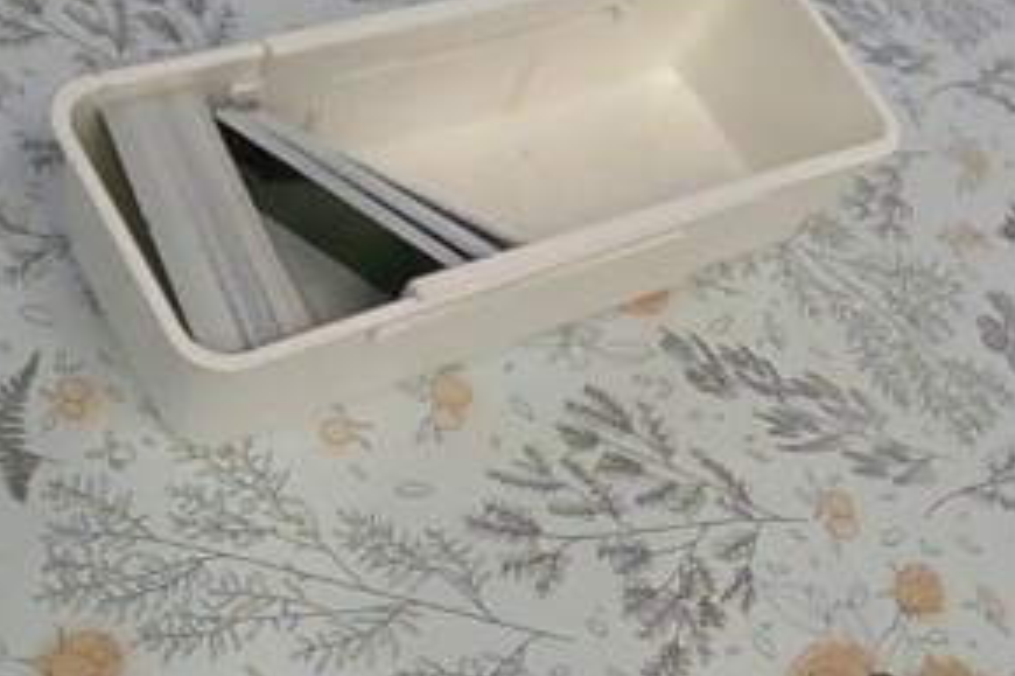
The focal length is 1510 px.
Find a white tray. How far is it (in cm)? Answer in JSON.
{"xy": [635, 110], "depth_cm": 55.1}
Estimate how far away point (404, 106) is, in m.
0.495
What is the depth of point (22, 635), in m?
0.399
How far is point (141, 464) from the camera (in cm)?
43.2
